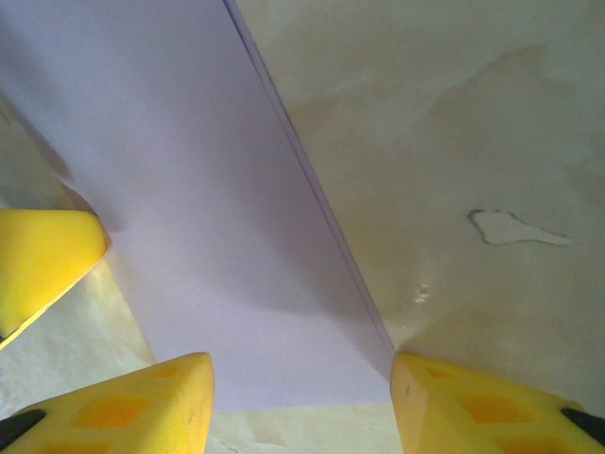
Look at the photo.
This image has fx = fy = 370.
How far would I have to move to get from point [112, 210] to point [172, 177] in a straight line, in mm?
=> around 36 mm
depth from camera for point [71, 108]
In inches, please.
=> around 5 in
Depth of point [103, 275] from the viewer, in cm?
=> around 15 cm
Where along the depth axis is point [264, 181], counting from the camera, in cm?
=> around 9 cm
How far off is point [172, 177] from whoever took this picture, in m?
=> around 0.11 m
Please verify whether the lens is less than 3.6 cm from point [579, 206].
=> no
